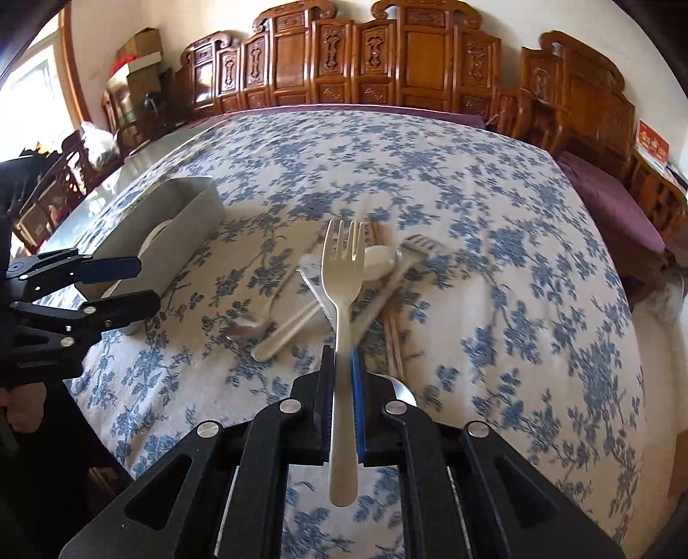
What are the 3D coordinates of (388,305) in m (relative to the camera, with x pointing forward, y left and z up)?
(0.212, -0.037, -0.012)

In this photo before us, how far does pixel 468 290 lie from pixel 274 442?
205mm

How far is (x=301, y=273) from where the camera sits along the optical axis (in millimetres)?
238

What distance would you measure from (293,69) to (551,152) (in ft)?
4.23

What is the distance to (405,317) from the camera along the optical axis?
0.20m

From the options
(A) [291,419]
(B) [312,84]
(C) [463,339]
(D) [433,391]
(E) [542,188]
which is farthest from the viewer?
(B) [312,84]

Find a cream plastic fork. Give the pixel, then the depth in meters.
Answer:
(342, 275), 0.158 meters

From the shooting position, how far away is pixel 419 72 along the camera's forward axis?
0.87 m

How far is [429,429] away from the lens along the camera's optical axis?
6.8cm

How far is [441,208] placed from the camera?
0.958ft

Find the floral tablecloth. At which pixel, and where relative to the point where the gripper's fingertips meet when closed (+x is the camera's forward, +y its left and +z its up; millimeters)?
(494,267), offset (102, -149, 59)

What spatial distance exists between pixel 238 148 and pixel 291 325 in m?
0.47

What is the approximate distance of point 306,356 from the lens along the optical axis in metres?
0.19

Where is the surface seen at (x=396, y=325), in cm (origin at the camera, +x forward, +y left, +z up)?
(20.0, -4.1, -2.7)

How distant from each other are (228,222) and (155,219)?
13.0cm

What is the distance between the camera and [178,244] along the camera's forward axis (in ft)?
0.80

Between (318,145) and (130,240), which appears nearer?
(130,240)

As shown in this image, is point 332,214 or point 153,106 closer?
point 332,214

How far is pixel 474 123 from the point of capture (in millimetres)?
835
